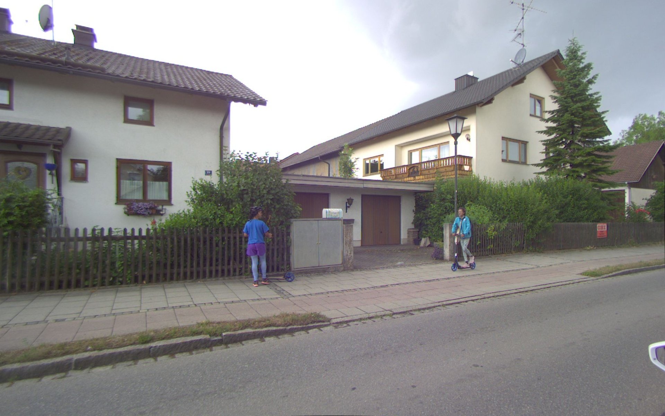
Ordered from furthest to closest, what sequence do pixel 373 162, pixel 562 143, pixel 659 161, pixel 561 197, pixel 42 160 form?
pixel 659 161 → pixel 373 162 → pixel 562 143 → pixel 561 197 → pixel 42 160

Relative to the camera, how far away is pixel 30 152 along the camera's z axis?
899 cm

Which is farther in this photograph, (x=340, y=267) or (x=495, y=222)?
(x=495, y=222)

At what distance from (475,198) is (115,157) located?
12.7m

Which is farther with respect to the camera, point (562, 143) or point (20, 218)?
point (562, 143)

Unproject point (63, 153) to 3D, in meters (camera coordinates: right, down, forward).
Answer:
(-7.34, -1.47, 9.23)

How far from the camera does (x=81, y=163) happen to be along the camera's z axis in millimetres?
9473

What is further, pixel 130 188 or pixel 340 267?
pixel 130 188

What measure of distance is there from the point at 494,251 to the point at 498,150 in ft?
30.6

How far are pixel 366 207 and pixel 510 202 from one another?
19.6 feet

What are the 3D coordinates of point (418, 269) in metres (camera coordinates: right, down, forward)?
(2.07, 1.40, 8.46)

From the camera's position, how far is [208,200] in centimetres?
740

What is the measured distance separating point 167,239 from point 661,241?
22.4 m

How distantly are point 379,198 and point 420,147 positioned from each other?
304 inches

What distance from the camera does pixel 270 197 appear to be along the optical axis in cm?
759

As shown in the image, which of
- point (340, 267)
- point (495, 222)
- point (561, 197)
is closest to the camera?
point (340, 267)

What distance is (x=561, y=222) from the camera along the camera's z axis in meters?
13.5

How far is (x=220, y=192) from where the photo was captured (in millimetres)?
7653

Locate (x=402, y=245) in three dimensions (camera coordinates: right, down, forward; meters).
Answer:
(2.96, 1.47, 14.88)

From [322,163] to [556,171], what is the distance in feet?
64.8

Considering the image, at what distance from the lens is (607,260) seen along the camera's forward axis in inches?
397

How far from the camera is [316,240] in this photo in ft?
26.6

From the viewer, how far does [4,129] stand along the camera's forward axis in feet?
26.4
